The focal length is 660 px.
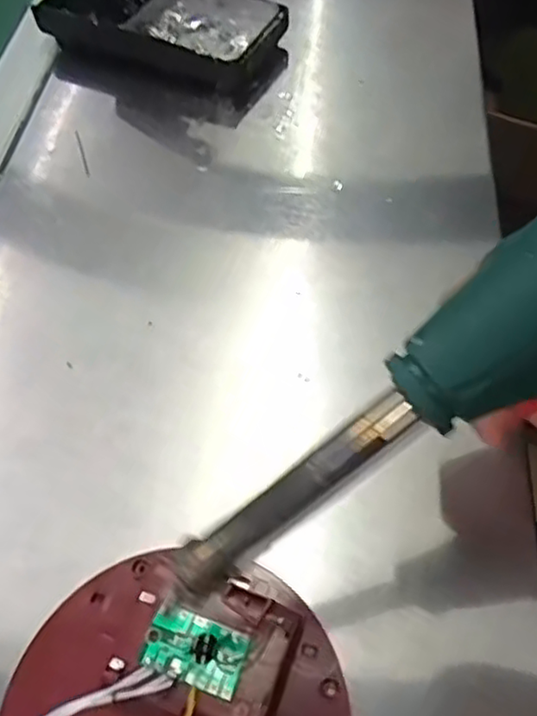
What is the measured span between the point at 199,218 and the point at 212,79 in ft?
0.620

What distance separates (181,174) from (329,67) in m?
0.188

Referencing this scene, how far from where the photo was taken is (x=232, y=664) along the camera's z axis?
235mm

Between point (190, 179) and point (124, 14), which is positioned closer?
point (124, 14)

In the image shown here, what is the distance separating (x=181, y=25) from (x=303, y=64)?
20.8cm

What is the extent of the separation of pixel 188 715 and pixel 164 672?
0.016 metres

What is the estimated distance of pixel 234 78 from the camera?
0.424 metres

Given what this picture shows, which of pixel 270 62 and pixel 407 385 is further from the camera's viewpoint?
pixel 270 62

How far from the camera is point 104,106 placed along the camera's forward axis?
1.763ft

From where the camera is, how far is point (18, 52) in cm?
46.1

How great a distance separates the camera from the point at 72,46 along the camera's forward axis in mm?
465

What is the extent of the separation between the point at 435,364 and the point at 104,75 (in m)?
0.398

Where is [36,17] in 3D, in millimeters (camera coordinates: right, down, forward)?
(-165, -242, 463)

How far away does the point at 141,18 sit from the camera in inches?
18.31

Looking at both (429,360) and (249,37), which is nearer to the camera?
(429,360)

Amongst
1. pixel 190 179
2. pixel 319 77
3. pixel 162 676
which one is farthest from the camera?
pixel 319 77

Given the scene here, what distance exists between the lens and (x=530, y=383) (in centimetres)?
17.5

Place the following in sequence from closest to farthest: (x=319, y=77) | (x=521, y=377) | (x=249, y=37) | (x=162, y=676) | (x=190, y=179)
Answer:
(x=521, y=377) → (x=162, y=676) → (x=249, y=37) → (x=190, y=179) → (x=319, y=77)

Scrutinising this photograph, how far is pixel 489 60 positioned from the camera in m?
1.019

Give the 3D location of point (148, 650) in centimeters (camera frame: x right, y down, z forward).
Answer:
(-4.1, 10.1, 23.8)

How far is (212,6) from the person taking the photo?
47.6 cm

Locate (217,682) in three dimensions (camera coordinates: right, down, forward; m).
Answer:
(-0.017, 0.109, 0.232)

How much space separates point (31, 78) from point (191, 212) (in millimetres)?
186
